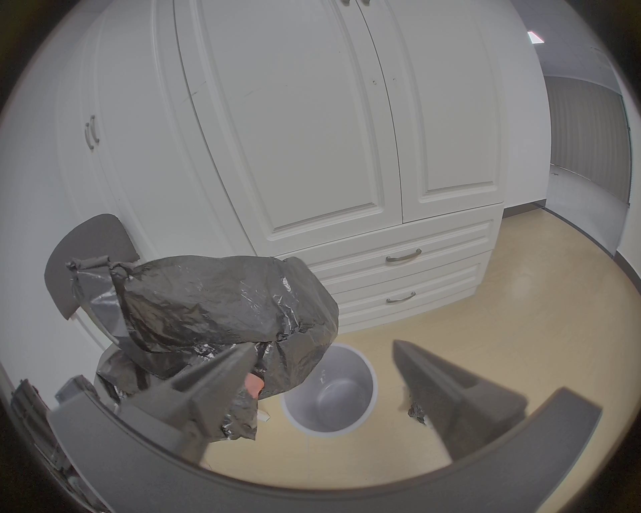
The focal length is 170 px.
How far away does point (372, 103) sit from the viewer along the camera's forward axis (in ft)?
0.895

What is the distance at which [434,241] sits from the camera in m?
0.453

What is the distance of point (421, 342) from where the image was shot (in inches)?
22.64

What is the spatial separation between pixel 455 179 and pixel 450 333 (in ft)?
1.823

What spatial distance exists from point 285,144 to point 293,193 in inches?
4.24

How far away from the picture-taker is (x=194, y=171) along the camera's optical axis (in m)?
0.320

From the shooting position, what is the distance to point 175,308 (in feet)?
0.396

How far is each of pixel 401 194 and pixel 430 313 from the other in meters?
0.548

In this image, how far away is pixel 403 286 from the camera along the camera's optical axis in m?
0.546

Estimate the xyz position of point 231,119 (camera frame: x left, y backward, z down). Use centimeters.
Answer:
(18.3, -27.2, -28.2)

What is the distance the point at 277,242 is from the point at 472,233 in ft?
1.950

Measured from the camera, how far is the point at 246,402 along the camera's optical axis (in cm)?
11.5

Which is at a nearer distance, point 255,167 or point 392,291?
point 255,167

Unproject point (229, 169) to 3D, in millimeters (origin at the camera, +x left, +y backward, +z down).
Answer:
(201, -330, -192)

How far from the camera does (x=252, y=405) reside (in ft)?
0.385

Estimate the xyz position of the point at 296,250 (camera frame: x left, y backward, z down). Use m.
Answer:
(0.063, -0.452, -0.015)

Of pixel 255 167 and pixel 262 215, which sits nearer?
pixel 255 167

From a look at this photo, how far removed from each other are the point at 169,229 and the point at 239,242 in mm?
222

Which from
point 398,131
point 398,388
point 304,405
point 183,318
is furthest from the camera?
point 398,388

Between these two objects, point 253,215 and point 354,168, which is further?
point 253,215

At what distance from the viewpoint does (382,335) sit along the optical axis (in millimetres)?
640

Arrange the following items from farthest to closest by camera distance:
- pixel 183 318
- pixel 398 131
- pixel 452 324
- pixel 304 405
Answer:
pixel 452 324 > pixel 304 405 > pixel 398 131 > pixel 183 318

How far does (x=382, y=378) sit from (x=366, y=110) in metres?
0.756
